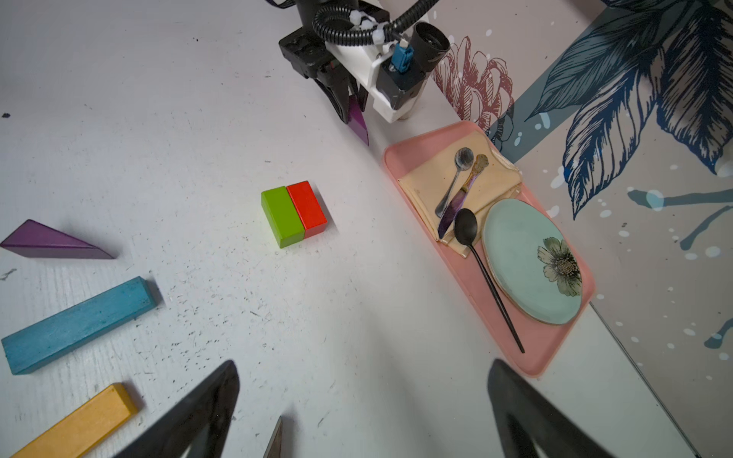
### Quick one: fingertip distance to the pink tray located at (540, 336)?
404 millimeters

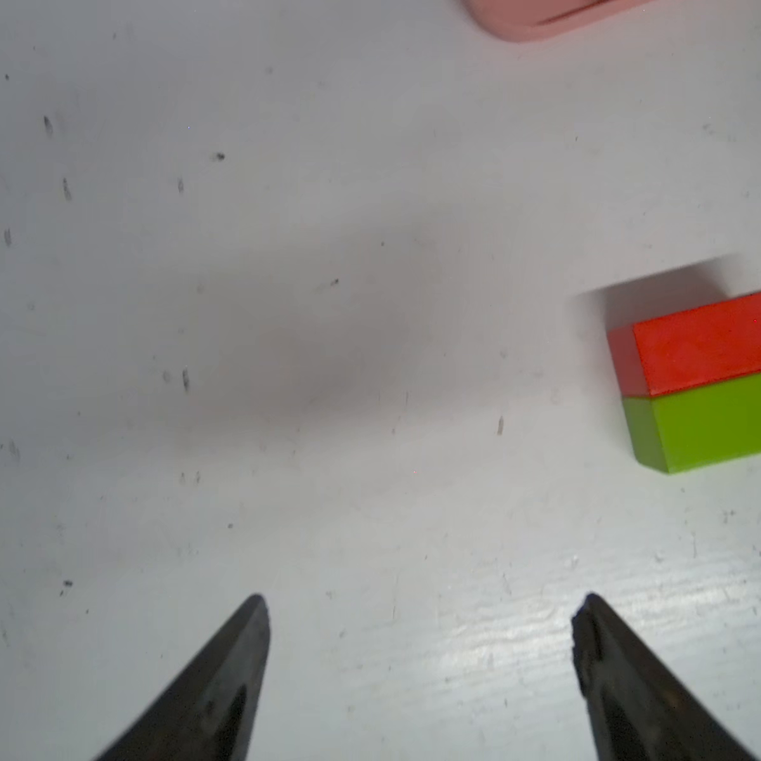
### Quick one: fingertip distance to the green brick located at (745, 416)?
153 millimeters

